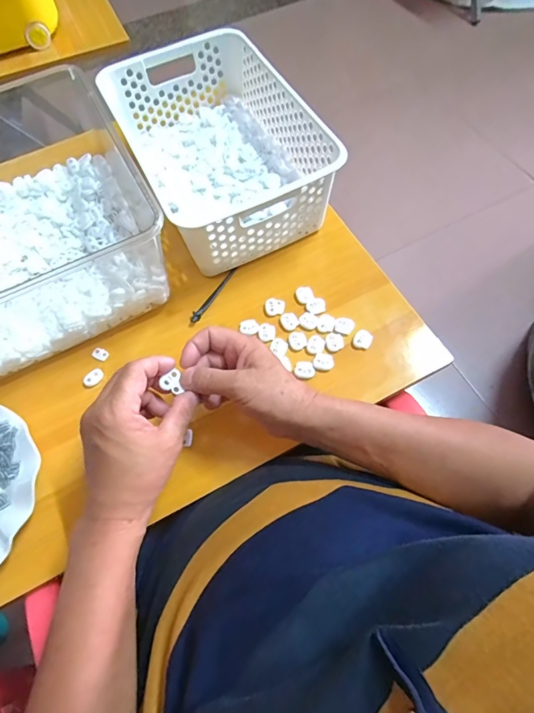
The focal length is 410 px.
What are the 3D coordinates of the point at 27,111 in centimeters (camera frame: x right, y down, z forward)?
(-56.0, -57.3, 96.1)

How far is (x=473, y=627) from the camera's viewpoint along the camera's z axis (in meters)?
0.19

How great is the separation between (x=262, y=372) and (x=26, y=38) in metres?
0.82

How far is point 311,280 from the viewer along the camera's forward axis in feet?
1.69

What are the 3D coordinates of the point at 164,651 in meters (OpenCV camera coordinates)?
(-0.075, 0.216, 0.301)

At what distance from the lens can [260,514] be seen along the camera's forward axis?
323 mm

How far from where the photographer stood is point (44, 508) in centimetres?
41.0

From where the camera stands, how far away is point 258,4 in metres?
1.66

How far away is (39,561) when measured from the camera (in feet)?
1.29

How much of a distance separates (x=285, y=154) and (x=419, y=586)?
51.2 cm

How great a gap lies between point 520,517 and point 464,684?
0.21m

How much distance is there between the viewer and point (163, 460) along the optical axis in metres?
0.33

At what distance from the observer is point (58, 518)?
1.340 ft

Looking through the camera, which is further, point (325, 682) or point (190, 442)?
point (190, 442)

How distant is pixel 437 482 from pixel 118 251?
1.449ft

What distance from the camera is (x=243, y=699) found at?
0.724 feet

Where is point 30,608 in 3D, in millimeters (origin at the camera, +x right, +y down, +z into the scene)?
(-222, 236, 386)

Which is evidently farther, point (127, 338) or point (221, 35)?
point (221, 35)

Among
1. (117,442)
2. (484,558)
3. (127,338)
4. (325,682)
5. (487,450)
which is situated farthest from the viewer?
(127,338)

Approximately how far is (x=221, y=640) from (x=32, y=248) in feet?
1.64

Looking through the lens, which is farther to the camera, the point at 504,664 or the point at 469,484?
the point at 469,484

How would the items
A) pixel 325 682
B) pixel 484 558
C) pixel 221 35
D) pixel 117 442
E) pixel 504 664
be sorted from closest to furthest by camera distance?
pixel 504 664 → pixel 325 682 → pixel 484 558 → pixel 117 442 → pixel 221 35

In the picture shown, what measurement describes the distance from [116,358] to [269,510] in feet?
0.87
